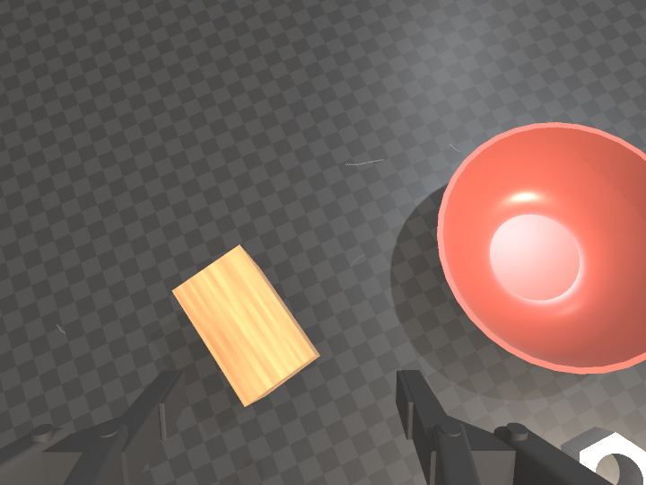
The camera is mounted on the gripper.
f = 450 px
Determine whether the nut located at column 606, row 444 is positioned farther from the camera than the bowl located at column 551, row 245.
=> Nope
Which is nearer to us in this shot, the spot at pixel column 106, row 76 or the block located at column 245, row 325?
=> The block located at column 245, row 325
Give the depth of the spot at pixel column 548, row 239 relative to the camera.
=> 11.0 inches
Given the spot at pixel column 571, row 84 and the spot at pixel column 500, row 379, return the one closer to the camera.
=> The spot at pixel column 500, row 379
